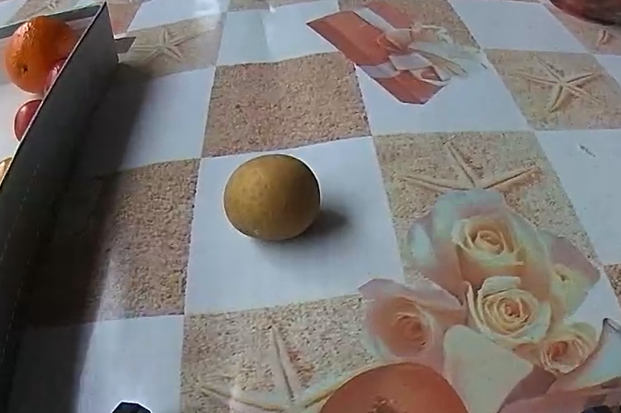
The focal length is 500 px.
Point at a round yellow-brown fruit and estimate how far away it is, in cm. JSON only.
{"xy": [269, 197], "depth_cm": 13.2}
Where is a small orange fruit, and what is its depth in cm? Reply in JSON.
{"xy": [41, 44], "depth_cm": 17.8}
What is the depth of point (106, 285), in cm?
13.7
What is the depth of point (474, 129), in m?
0.18
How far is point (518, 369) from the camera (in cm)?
12.2
